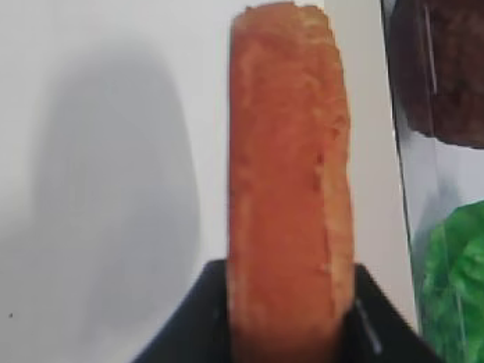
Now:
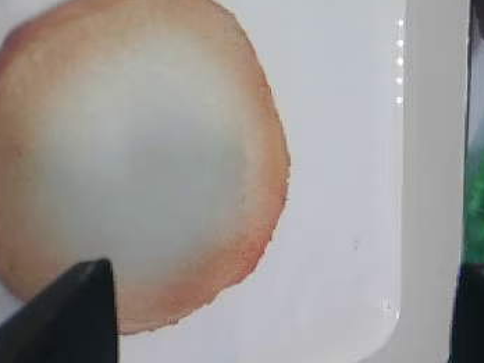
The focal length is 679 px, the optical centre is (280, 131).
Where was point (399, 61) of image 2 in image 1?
hidden
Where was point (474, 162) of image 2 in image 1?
[422, 243]
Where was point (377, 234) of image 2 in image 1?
hidden
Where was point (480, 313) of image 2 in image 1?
on the gripper
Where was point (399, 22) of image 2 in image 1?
hidden
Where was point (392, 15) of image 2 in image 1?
hidden
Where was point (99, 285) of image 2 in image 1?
on the gripper
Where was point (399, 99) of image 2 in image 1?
hidden
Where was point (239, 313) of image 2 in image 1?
out of view
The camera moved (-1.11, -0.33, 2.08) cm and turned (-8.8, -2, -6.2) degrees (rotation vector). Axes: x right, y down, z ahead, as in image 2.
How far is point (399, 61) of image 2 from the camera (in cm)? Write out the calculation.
In image 1: hidden, so can't triangulate
Depth by eye ≈ 26.1 cm
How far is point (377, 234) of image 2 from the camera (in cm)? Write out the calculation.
In image 1: hidden, so can't triangulate
Depth by eye ≈ 26.6 cm
